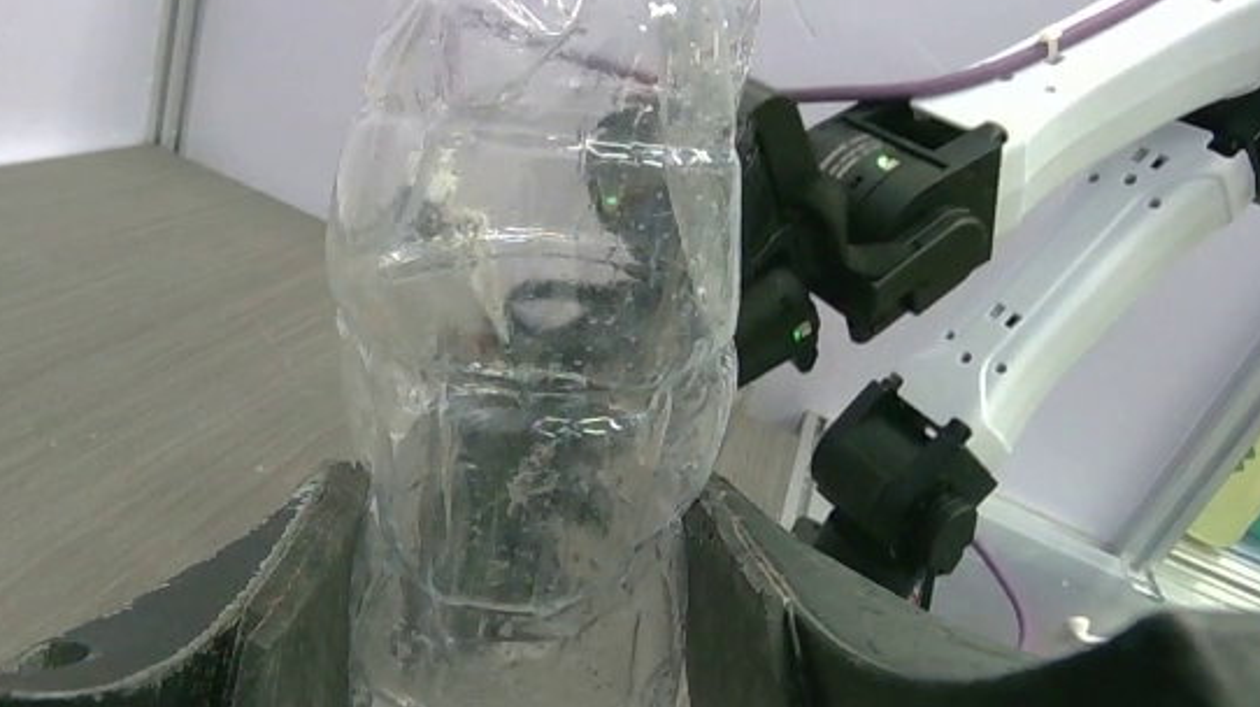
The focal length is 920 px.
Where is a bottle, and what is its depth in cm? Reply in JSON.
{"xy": [533, 215], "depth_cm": 11.3}
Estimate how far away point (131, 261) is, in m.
0.690
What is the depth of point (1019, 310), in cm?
47.2
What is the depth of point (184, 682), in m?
0.069
